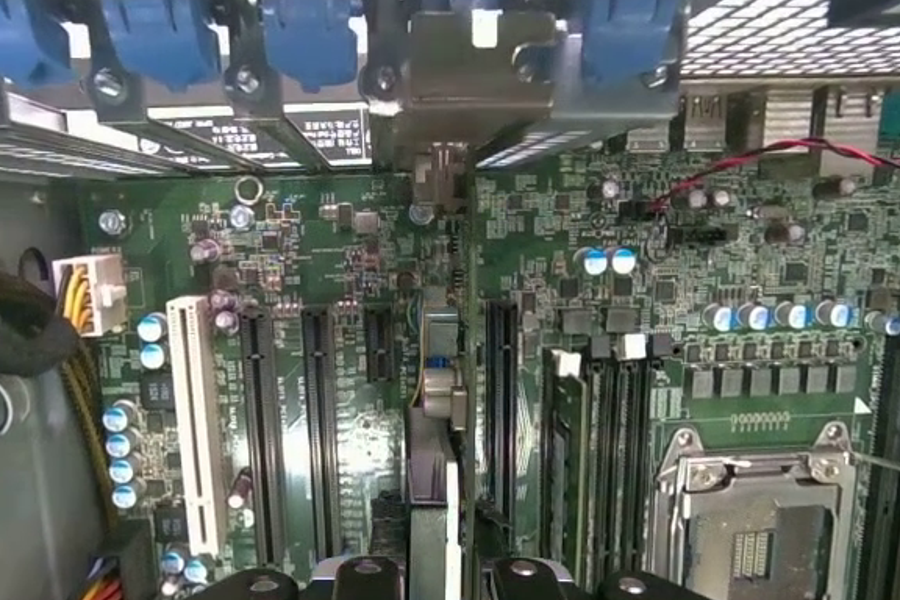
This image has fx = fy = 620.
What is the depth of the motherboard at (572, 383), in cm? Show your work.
Physical size ≈ 27.5 cm
Opposite edges: (98, 348), (877, 406)
Size in the image = √((877 − 98)² + (406 − 348)²) = 781 px
Distance = focal length × physical size ÷ size in the image = 620 × 27.5 ÷ 781 = 21.8 cm
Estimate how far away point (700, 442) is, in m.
0.22
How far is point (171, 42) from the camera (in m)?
0.08
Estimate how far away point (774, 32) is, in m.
0.12
